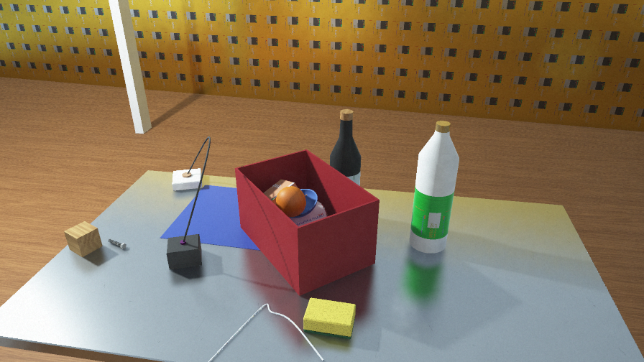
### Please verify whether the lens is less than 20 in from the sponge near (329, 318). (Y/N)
N.

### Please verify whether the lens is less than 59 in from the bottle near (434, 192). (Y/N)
Y.

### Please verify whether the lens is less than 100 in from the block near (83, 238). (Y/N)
Y.

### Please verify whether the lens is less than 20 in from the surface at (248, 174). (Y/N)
N.

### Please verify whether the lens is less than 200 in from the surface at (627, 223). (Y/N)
Y.

